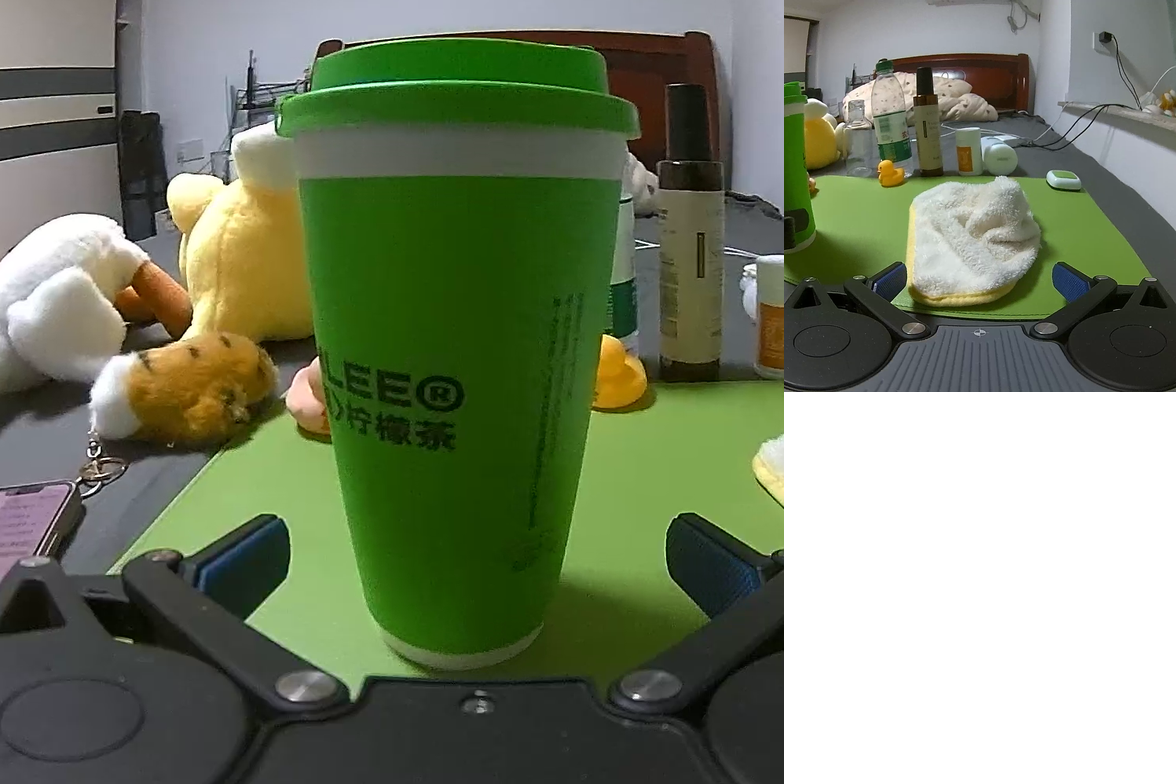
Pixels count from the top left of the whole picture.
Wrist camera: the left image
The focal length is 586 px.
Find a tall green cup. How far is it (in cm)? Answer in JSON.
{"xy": [461, 340], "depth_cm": 11.6}
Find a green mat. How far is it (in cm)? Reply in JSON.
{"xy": [665, 466], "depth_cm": 27.5}
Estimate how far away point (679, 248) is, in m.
0.345
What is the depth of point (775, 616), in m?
0.073
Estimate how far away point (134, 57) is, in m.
2.097
